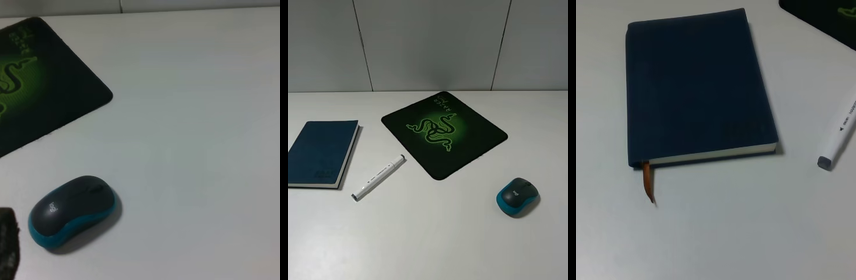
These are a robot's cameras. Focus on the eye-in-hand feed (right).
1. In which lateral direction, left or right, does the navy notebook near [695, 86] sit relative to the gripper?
left
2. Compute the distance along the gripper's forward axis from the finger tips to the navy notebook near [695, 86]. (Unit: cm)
33.2
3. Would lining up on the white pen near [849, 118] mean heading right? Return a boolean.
True
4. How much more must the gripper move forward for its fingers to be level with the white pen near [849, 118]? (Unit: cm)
30.0
